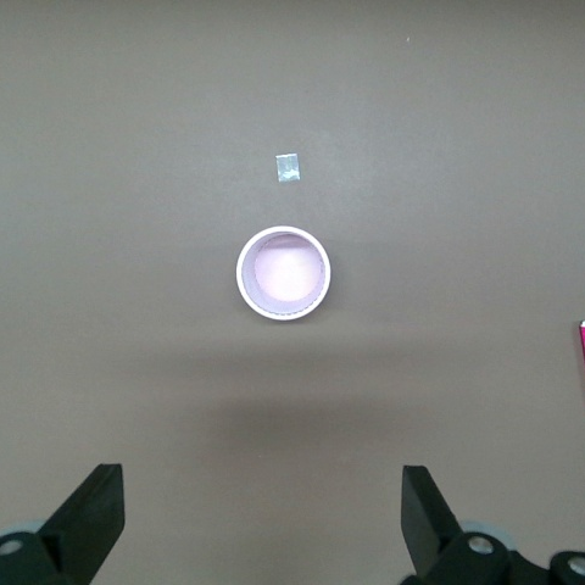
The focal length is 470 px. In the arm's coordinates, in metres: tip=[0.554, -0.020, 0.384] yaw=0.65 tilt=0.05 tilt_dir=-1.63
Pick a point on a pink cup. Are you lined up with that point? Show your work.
Pink cup: at (282, 272)
Going straight down, the gripper lands at: (294, 318)
Offset right in the image ≈ -0.014 m
Offset up in the image ≈ 0.044 m
Image right, in the arm's axes = (cos(yaw), sin(yaw)) = (cos(0.65), sin(0.65)) = (0.796, 0.605)
Image up, in the arm's axes = (-sin(yaw), cos(yaw)) = (-0.605, 0.796)
Move = offset right · image right + offset up · image up = -0.014 · (0.796, 0.605) + 0.044 · (-0.605, 0.796) = (-0.038, 0.027) m
Goal = tip + move = (0.554, -0.020) + (-0.038, 0.027) = (0.516, 0.007) m
Distance to move = √((-0.038)² + 0.027²) = 0.047 m
Lined up (within 0.02 m)? 0.047 ≥ 0.02, so no
